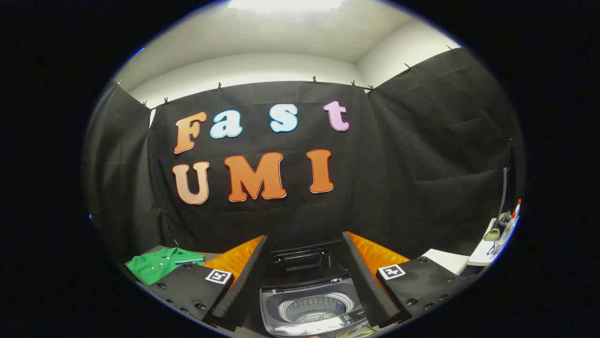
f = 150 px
Query: Please tell me whether the point at [415, 247] or the point at [300, 78] is farther from the camera.
Result: the point at [300, 78]
Query: How far off is the point at [293, 104] from whoever took this picture (cm)?
Result: 105.3 centimetres
Query: How far away from the viewer does the point at [201, 172] sit (cm)?
Result: 89.3 centimetres
Query: If you measured straight from the point at [415, 247] to the point at [217, 137] with a ruler, what would you get (cm)?
Result: 174.0 centimetres
Query: From the camera's viewpoint, is the point at [217, 137] closer in than the point at [327, 251]?
Result: no
Query: At what distance from the camera does the point at [245, 71] appear (cm)?
Result: 109.1 centimetres
